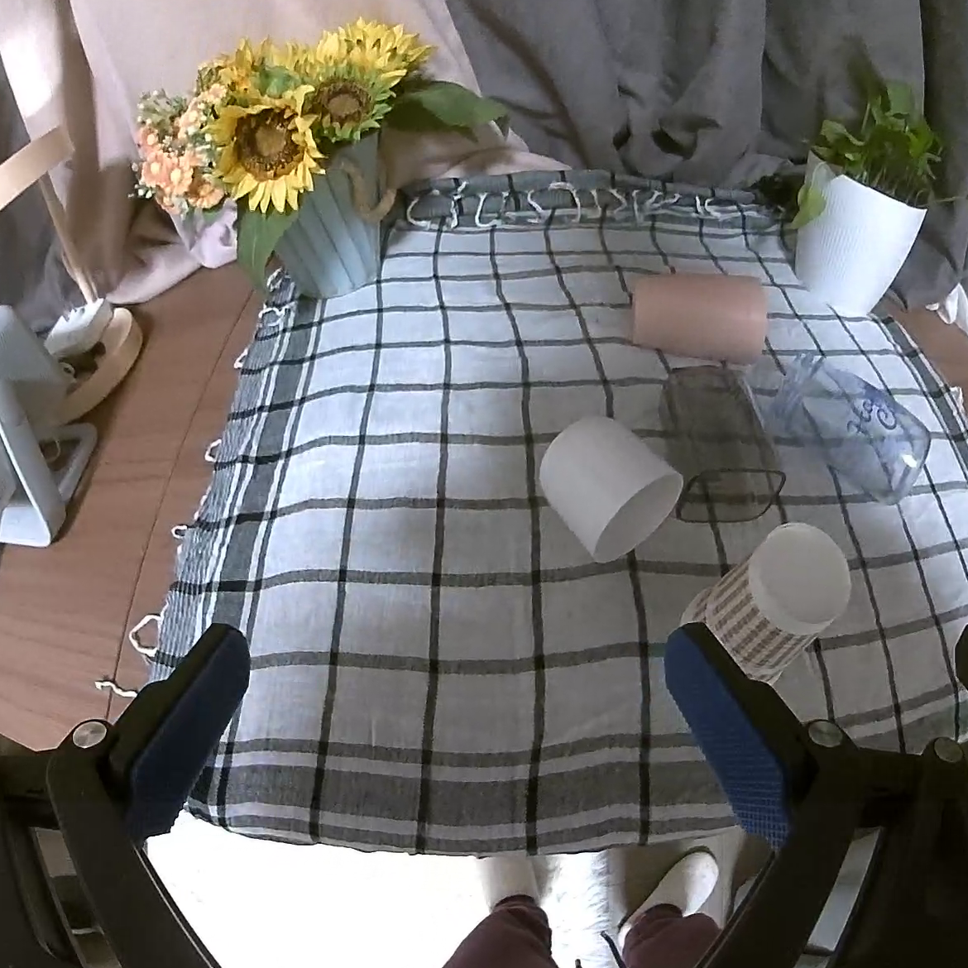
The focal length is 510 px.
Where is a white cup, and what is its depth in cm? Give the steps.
Pixel: (602, 479)
Edge pixels: (566, 523), (645, 444)
Size in the image = √((645 − 566)² + (523 − 444)²) = 112 px
Actual size ≈ 6.3 cm
Depth = focal length × actual size ÷ size in the image = 510 × 6.3 ÷ 112 = 28.7 cm
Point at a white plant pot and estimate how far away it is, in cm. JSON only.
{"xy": [850, 251], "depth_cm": 35.5}
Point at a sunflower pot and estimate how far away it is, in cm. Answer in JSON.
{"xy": [327, 251], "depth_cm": 44.3}
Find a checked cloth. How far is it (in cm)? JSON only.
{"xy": [460, 685], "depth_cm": 26.7}
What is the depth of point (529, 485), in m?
0.337
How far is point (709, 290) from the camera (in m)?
0.342
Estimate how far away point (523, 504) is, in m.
0.329
